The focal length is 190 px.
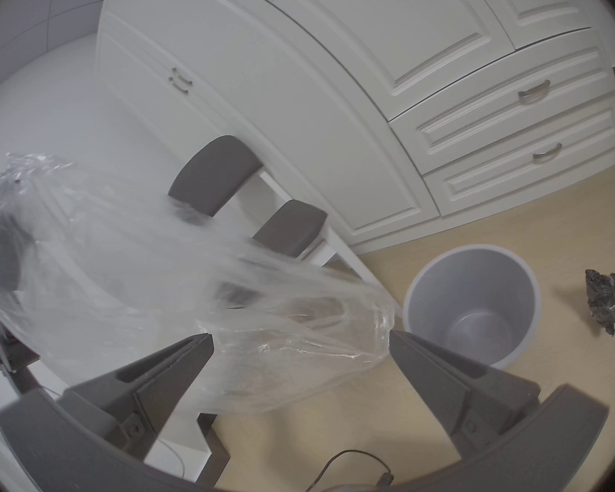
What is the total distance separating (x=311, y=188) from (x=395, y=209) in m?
0.313

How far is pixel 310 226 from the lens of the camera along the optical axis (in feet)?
1.214

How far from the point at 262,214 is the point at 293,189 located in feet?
0.832

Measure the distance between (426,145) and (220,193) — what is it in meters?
0.662

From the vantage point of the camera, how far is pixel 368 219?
2.338ft

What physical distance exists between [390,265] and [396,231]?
133 millimetres

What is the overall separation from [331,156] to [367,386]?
0.697m

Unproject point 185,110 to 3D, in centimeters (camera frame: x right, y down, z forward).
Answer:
(-47.5, -53.3, 56.3)

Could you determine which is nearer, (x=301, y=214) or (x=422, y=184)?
(x=301, y=214)

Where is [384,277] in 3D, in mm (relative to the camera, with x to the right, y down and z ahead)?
(296, 120, 711)

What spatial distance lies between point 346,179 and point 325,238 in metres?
0.315

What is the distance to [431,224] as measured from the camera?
0.627 metres

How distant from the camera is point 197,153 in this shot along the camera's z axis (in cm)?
57.8

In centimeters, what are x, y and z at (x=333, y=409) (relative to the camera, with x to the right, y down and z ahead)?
(8.6, 49.6, 47.9)

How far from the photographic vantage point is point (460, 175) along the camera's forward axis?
0.453 meters

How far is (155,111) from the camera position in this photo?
0.592 meters

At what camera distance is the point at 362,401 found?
446 mm

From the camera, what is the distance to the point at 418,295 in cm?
34.3

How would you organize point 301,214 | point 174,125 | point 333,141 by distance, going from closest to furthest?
1. point 301,214
2. point 333,141
3. point 174,125

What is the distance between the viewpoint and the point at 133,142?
0.683m

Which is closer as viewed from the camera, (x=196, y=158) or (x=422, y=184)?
(x=422, y=184)

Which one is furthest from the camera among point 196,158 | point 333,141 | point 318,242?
point 196,158

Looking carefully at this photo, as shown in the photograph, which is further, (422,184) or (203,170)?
(203,170)
